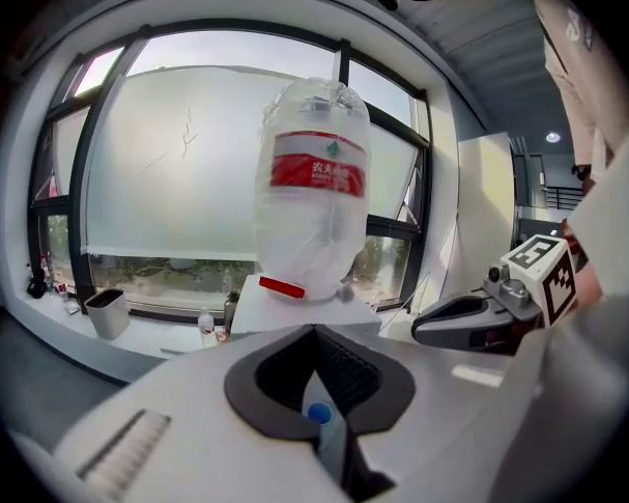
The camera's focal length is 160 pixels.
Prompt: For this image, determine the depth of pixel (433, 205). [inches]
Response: Approx. 44.2 inches.

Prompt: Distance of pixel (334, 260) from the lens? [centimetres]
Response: Approx. 28.9 centimetres.

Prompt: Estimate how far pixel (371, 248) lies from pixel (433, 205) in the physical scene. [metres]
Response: Approx. 0.678 metres.

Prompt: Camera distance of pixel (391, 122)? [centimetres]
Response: Approx. 93.8 centimetres.

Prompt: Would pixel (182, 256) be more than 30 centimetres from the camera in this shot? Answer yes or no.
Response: Yes.

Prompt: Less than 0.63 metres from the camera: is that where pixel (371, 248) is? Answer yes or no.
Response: No.

